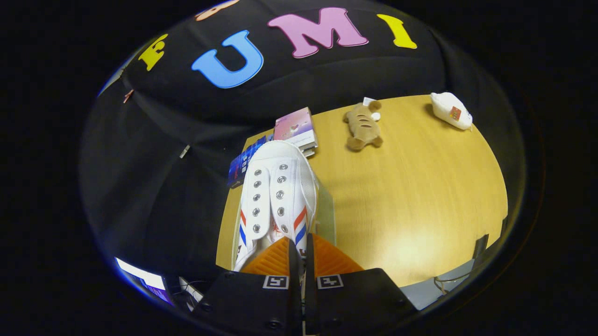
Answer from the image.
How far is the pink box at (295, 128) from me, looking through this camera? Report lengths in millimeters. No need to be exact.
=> 553
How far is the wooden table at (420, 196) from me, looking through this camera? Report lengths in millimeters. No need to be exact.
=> 319
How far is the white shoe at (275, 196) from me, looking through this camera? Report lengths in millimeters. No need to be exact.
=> 143
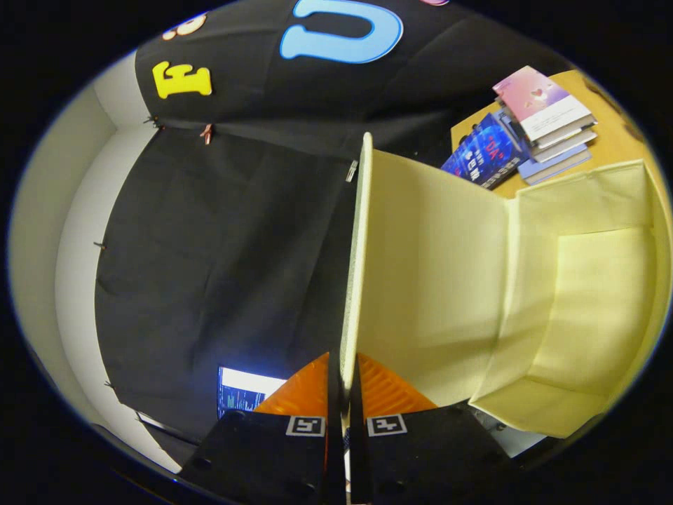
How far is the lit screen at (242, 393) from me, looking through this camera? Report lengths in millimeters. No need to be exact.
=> 596
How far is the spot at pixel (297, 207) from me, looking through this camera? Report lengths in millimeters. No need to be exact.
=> 895
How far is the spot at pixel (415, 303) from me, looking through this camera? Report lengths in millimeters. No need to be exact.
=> 166
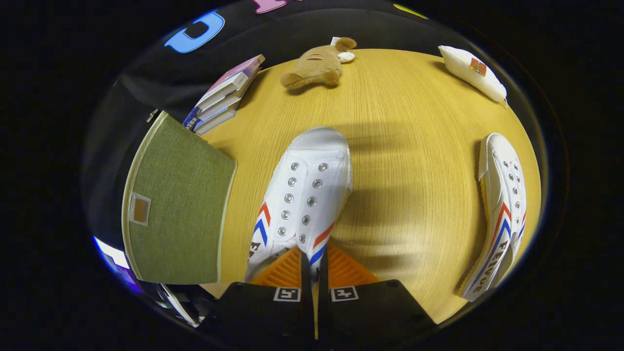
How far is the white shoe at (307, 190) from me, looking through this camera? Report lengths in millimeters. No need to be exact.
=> 139
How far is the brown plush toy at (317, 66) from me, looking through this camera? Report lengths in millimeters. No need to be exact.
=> 231
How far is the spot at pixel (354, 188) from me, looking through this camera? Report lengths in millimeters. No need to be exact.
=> 179
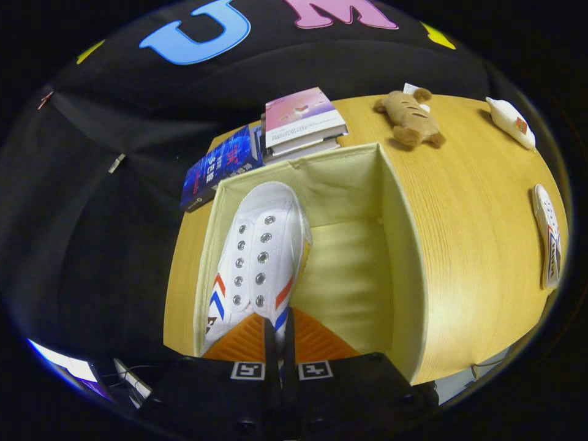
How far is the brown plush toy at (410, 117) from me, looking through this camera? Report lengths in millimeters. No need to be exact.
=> 319
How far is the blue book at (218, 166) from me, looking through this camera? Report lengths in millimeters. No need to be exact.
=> 466
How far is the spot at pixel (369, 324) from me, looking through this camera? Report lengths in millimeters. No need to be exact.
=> 230
